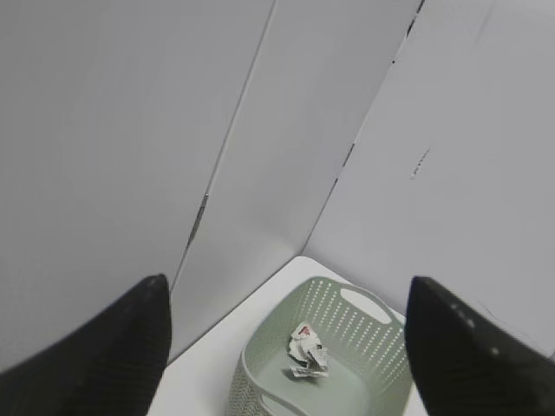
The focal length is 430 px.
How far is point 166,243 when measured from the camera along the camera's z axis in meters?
0.322

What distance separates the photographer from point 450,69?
1.935 feet

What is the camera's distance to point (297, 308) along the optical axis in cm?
52.2

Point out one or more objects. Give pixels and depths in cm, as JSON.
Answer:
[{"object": "basket", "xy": [259, 363], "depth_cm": 47.3}, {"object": "paper", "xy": [305, 351], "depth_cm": 50.7}]

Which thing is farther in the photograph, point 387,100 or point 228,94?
point 387,100

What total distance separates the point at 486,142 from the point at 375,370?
0.339 metres

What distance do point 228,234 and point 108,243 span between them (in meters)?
0.168

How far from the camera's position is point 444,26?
0.581 m

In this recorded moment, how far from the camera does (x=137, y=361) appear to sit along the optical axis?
0.097 meters

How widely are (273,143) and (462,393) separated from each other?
0.328 metres

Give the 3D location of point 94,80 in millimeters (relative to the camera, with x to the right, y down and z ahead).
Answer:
(-82, -50, 191)

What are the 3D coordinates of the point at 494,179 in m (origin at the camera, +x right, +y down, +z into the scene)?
(0.303, -0.018, 0.600)

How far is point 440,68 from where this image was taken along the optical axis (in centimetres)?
59.5

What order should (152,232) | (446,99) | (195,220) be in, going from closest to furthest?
1. (152,232)
2. (195,220)
3. (446,99)

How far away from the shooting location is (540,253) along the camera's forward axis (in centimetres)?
59.9

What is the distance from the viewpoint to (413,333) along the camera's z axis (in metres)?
0.113

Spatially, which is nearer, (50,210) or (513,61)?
(50,210)

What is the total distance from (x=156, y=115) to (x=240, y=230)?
0.719ft
